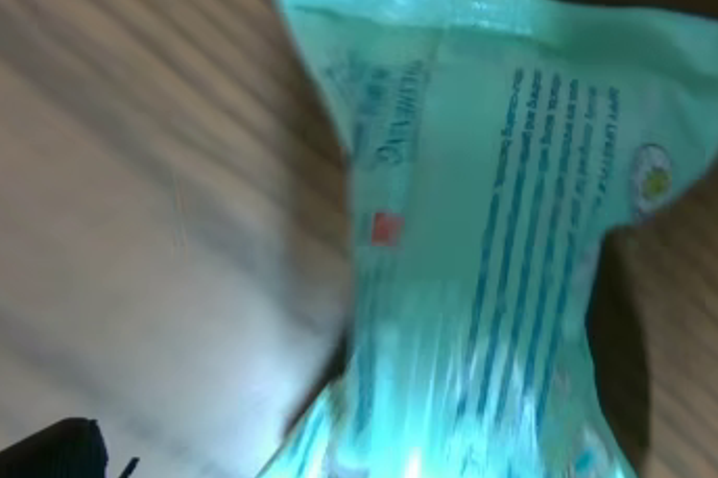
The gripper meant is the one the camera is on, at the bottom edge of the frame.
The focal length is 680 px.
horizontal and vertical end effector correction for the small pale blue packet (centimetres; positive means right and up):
[1.5, 4.0]
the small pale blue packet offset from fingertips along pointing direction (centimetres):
3.3
